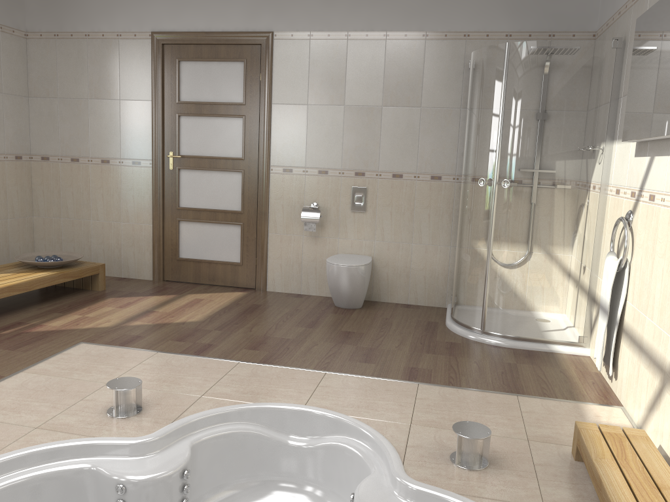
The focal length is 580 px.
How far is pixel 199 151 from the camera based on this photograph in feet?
16.3

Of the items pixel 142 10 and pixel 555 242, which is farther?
pixel 142 10

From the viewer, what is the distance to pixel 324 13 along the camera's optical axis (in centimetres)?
455

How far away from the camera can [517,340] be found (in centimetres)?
374

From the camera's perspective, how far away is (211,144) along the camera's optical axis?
4934 mm

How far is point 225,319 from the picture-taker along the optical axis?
4.07 m

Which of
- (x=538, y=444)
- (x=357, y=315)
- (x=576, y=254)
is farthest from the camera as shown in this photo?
(x=357, y=315)

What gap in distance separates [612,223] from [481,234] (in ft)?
2.58

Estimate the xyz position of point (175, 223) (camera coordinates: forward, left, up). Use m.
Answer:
(5.09, 1.40, 0.24)

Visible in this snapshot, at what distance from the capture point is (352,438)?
2.53m

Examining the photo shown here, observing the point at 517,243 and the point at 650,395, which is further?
the point at 517,243

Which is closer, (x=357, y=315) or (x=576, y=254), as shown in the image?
(x=576, y=254)

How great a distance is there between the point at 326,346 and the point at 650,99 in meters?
2.17

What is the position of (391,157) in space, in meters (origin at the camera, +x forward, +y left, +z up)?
(4.60, -0.45, 0.74)

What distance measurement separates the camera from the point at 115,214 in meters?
5.18

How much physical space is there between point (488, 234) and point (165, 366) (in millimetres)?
2138

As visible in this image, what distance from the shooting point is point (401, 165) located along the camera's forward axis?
4.59 meters

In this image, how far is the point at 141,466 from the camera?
7.31 feet

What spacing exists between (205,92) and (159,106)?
16.3 inches

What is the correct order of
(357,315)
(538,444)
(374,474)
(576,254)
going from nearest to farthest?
(374,474) → (538,444) → (576,254) → (357,315)

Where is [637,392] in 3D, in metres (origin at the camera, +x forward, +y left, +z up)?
(2.68, -1.40, -0.66)

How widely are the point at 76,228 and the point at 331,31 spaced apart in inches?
113

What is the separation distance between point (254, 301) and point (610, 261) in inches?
103
